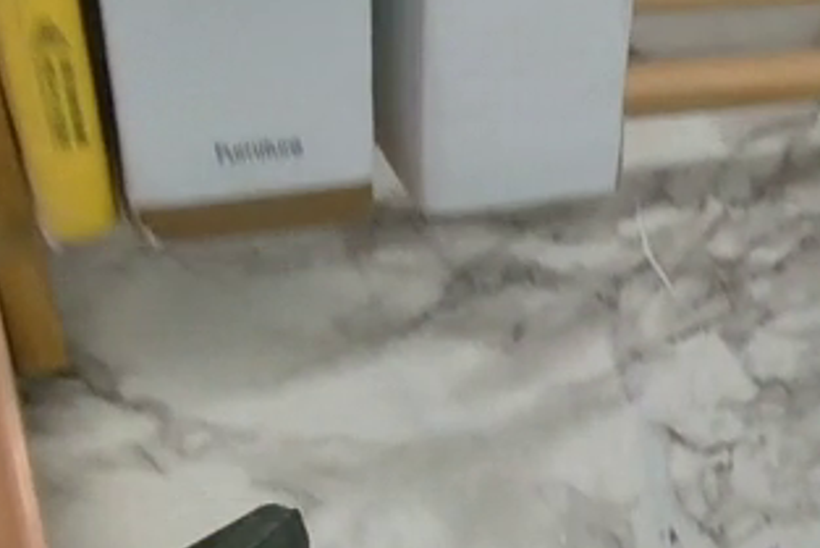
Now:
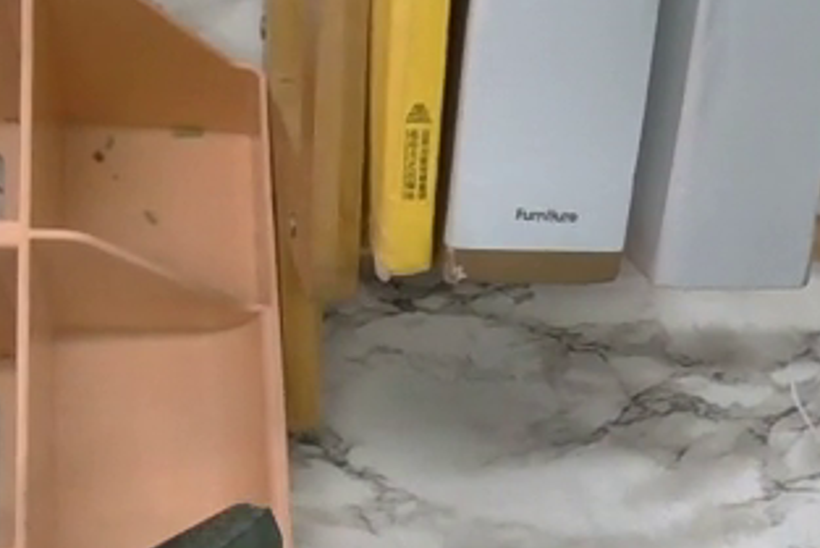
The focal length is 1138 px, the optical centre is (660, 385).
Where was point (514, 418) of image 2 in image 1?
[317, 315]
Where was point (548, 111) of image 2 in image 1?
[231, 16]
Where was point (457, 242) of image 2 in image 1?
[141, 197]
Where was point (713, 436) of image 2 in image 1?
[554, 308]
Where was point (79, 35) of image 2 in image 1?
out of view
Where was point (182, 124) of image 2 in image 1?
out of view
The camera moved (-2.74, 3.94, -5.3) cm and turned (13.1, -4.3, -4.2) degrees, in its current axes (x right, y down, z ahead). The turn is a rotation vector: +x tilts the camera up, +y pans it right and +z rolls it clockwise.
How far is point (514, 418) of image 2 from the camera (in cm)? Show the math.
Match in image 1: (317, 315)
Lens distortion: small
Without the rotation = (317, 315) rotated by (-13.1, 4.3, 4.2) degrees = (402, 554)
Parallax in y = 554 - 418 = 136 px
Pixels from centre = 554 - 385 = 169 px
Depth = (focal length × move down - pixels from centre × move ahead) / parallax = (1138 × 3.94 - 169 × (-5.3)) / 136 = (4483.72 - (-895.7)) / 136 = 5379.42 / 136 = 39.6 cm
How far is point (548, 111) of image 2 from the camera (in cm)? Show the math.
Match in image 1: (231, 16)
Lens distortion: small
Without the rotation = (231, 16) rotated by (-13.1, 4.3, 4.2) degrees = (361, 268)
Parallax in x = 361 - 548 = -187 px
Pixels from centre = 361 - 660 = -299 px
Depth = (focal length × move right - pixels from centre × move ahead) / parallax = (1138 × (-2.74) - (-299) × (-5.3)) / (-187) = (-3118.12 - 1584.7) / (-187) = -4702.82 / (-187) = 25.1 cm
